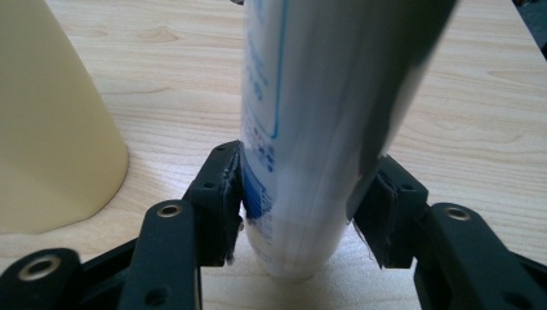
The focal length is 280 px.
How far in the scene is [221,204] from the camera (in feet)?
0.241

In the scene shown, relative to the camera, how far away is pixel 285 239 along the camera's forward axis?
82mm

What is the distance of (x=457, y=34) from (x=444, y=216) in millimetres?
237

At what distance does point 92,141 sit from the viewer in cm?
12.5

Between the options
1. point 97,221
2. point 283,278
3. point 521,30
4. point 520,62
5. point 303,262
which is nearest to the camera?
point 303,262

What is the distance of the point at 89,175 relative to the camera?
0.424ft

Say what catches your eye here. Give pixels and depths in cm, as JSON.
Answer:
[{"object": "white tube", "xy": [310, 129], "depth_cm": 5.2}]

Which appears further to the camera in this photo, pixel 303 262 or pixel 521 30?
pixel 521 30

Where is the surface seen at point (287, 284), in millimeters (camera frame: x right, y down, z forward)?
(6, 59, 127)

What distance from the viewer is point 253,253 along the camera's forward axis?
135mm

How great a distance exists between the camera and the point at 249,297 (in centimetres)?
12.3

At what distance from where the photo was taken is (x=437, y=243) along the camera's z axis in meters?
0.062

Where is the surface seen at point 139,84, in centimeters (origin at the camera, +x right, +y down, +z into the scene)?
(-9.9, -5.2, 20.8)

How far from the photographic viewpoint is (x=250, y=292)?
125 mm

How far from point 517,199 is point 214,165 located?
0.161 metres

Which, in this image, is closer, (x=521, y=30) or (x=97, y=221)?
(x=97, y=221)

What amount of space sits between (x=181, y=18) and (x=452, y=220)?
27.5 centimetres

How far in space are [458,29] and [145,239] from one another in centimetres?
29.1
